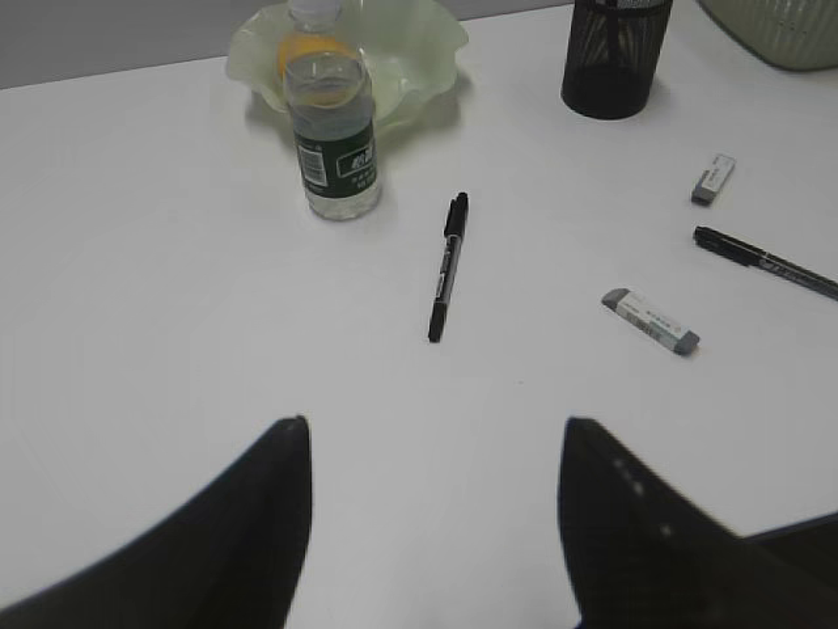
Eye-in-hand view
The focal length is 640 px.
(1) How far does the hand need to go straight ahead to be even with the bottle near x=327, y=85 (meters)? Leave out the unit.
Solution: 0.345
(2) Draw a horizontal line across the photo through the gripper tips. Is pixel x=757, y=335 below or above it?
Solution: above
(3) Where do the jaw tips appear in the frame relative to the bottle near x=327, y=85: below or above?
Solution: below
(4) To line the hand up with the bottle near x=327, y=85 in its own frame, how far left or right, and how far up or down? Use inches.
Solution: left: 2.6; up: 1.9
